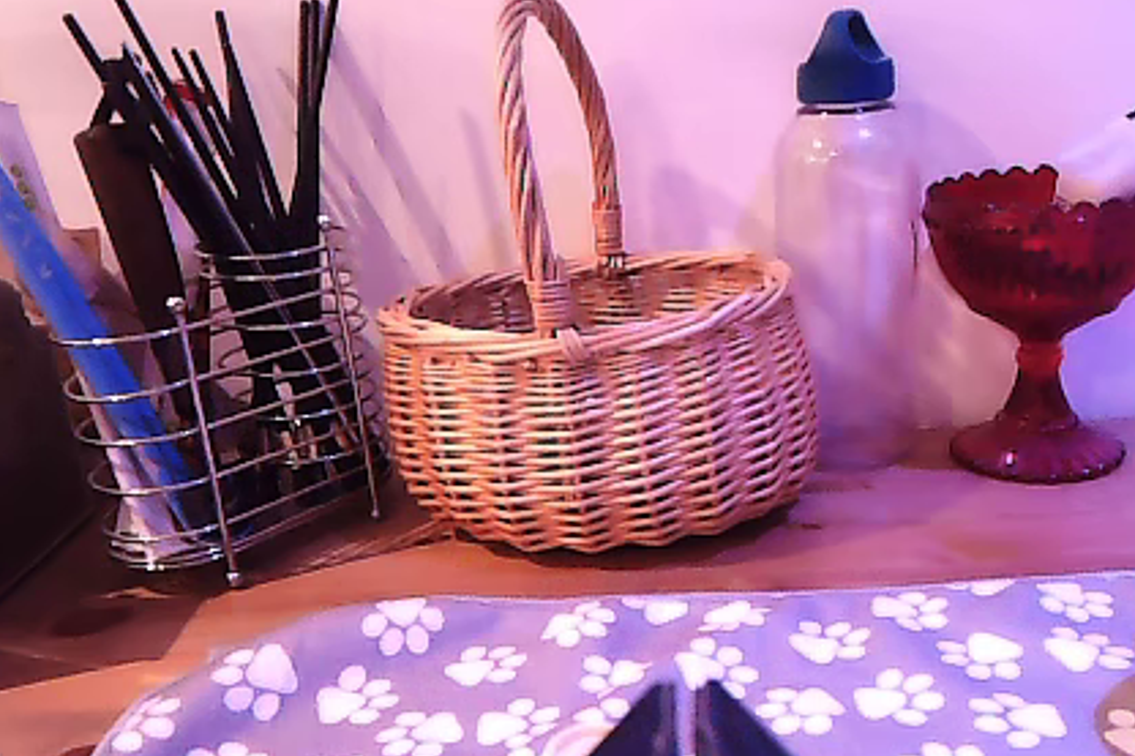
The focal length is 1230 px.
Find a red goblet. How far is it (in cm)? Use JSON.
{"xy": [1035, 260], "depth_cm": 59.6}
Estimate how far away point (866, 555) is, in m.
0.58
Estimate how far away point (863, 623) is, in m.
0.51
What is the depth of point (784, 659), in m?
0.49
